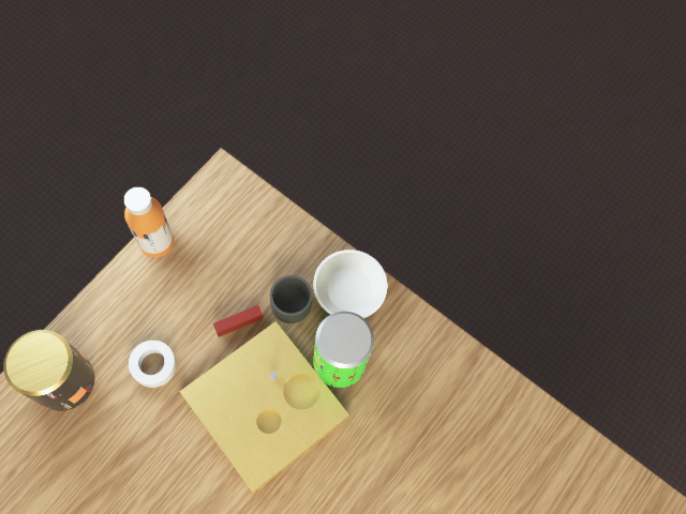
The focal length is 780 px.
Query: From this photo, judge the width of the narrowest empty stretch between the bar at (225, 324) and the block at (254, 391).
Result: 1.7 centimetres
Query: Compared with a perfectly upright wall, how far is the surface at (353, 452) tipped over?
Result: 90°
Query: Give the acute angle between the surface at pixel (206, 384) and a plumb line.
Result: 90°
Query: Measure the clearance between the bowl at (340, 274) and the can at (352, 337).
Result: 1.6 centimetres
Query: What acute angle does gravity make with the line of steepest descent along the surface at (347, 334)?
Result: 90°
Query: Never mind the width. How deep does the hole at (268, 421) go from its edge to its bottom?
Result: 1.2 centimetres
